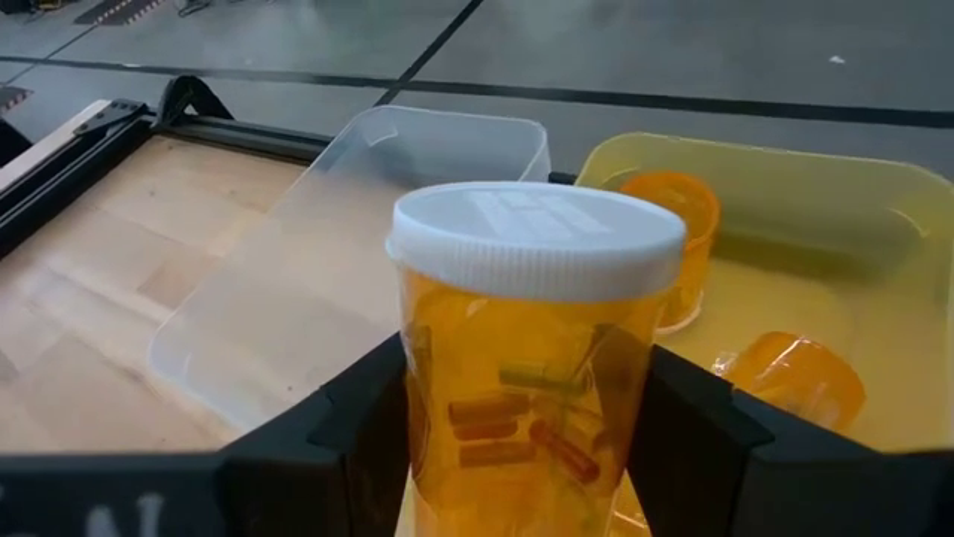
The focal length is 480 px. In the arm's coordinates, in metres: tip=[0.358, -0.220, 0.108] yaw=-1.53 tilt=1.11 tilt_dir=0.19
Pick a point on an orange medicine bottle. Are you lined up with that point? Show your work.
Orange medicine bottle: pixel (525, 355)
Going straight down, the gripper lands at: (526, 351)
Error right in the image: about 0.006 m
Error up in the image: about -0.022 m
Image right, in the arm's axes = (cos(yaw), sin(yaw)) = (cos(-1.53), sin(-1.53)) = (0.041, -0.999)
Image up, in the arm's axes = (-sin(yaw), cos(yaw)) = (0.999, 0.041)
Move = error right * image right + error up * image up = 0.006 * (0.041, -0.999) + (-0.022) * (0.999, 0.041) = (-0.022, -0.007) m
Target = tip + move = (0.358, -0.220) + (-0.022, -0.007) = (0.336, -0.227) m
Distance to move = sqrt((-0.022)^2 + (-0.007)^2) = 0.023 m
Lined up (within 0.02 m)? 0.023 >= 0.02, so no
